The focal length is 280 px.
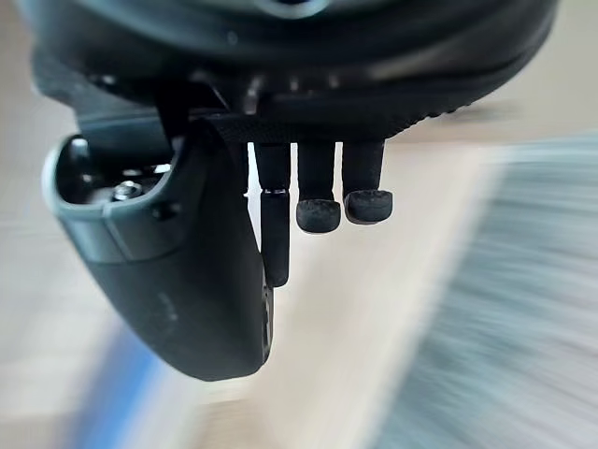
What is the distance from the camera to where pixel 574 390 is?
43.7 cm

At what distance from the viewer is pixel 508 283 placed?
0.549m

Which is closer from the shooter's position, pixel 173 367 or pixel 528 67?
pixel 173 367

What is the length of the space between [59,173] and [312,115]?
0.046 metres

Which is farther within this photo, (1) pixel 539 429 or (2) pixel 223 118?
(1) pixel 539 429

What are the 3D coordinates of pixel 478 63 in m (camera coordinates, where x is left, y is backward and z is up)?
(-0.030, -0.049, 0.028)

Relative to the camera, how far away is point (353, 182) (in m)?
0.130

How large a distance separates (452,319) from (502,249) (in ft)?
0.575

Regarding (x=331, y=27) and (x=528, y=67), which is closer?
(x=331, y=27)

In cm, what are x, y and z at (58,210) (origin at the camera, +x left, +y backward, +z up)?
(3.6, -4.1, 0.2)

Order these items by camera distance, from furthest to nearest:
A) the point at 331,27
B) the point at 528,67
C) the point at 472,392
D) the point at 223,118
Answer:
the point at 472,392 > the point at 528,67 > the point at 223,118 > the point at 331,27

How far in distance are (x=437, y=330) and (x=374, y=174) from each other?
23.54 inches

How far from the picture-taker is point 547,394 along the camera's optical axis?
1.505 feet

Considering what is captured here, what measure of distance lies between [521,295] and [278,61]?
65.5cm

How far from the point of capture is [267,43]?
4.1 centimetres

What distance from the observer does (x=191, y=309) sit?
2.12 inches

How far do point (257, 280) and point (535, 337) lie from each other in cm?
62.3

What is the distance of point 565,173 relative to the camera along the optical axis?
1.774 ft

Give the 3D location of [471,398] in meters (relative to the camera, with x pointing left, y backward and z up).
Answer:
(-0.315, -0.531, -0.322)

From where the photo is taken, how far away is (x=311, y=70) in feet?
0.150

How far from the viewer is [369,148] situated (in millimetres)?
121

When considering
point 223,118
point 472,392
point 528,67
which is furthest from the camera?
point 472,392

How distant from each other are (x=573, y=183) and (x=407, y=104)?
0.678 metres
